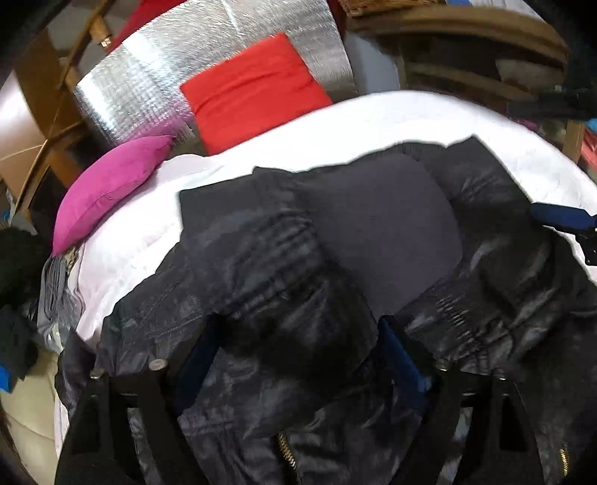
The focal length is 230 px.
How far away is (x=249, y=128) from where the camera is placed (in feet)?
1.78

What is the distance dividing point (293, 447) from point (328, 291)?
10.0 cm

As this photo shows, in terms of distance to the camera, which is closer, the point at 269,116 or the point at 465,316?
the point at 465,316

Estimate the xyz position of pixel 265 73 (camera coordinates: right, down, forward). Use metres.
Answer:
(-0.097, -0.552, 0.526)

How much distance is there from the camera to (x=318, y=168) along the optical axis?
26.2 cm

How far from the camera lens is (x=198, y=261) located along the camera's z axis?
135 millimetres

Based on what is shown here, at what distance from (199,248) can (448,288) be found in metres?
0.17

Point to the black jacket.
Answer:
(336, 261)

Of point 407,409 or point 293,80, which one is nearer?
point 407,409

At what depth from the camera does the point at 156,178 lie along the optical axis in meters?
0.43

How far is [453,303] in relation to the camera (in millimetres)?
120

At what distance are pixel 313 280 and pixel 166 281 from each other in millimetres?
208

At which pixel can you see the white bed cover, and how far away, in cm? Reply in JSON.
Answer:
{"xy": [373, 123], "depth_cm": 34.3}

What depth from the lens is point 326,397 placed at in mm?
109

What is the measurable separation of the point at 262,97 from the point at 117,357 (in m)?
0.68

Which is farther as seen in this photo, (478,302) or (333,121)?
(333,121)

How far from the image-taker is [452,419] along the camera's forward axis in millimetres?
41

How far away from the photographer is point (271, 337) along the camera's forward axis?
0.384 ft

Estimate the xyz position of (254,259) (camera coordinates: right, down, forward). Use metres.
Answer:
(-0.024, 0.002, 0.126)
